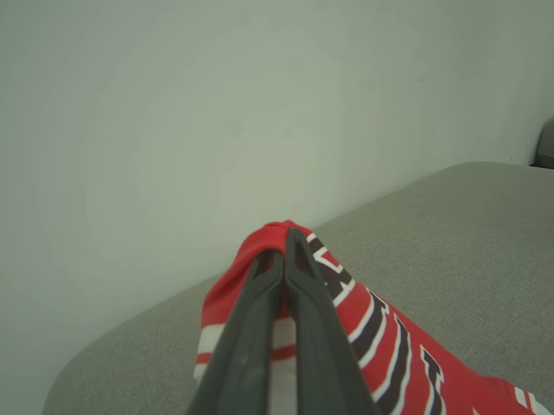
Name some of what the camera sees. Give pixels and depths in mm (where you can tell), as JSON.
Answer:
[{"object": "grey seat", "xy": [504, 248], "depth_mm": 335}, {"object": "red jersey", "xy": [388, 339]}]

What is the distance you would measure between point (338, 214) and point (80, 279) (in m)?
0.436

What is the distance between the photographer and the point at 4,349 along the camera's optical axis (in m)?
0.345

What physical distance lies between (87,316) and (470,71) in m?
0.907

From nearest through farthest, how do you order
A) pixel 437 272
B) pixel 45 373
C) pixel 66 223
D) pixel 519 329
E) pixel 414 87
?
pixel 519 329
pixel 437 272
pixel 66 223
pixel 45 373
pixel 414 87

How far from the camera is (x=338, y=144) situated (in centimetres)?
51.7

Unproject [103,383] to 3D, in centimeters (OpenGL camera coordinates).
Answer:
(-16.0, -16.2, -25.1)

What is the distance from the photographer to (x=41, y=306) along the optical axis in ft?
1.162

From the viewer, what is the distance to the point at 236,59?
38.3cm

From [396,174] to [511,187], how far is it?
0.223 m

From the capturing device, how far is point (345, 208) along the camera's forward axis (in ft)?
1.891

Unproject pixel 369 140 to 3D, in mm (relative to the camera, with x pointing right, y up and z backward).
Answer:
(182, 131, -554)

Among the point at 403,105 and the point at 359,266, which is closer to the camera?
the point at 359,266

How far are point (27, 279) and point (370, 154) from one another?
0.570 meters

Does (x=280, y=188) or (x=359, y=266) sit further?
(x=280, y=188)

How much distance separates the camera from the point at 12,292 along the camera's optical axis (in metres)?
0.334

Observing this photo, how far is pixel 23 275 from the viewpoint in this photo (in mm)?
336

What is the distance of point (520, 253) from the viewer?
319 mm
